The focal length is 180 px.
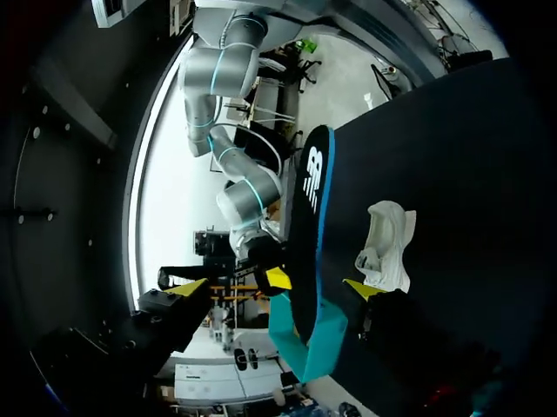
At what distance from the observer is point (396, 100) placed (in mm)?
370

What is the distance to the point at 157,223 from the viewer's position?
2699 mm

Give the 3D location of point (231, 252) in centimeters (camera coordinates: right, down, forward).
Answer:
(-70.1, 60.3, 271.9)

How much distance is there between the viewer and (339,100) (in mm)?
1755

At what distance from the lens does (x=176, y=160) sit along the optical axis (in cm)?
281.4

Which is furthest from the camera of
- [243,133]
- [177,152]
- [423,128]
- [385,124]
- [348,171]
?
[177,152]

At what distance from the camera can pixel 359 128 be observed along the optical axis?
52.6 cm

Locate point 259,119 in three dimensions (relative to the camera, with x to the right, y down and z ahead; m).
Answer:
(-0.309, -1.701, 3.024)

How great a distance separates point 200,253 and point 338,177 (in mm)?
2531

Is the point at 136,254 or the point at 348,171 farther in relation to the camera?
the point at 136,254

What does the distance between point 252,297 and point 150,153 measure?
3.111m

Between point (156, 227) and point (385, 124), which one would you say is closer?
point (385, 124)

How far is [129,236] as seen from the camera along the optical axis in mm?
2158

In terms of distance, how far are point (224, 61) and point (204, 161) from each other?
300.2 cm

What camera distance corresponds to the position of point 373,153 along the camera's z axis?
473mm

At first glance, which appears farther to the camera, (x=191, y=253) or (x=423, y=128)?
(x=191, y=253)

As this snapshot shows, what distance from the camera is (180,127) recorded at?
2.823 meters

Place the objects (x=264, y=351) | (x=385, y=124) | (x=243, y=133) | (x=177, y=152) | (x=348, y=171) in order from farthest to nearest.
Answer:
(x=177, y=152), (x=264, y=351), (x=243, y=133), (x=348, y=171), (x=385, y=124)

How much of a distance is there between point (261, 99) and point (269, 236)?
3.866 meters

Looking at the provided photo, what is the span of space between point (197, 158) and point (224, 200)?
293.9cm

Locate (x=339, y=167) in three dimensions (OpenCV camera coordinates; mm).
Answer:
(229, -167, 629)

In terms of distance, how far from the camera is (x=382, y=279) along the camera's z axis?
0.317 metres

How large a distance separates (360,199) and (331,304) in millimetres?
374
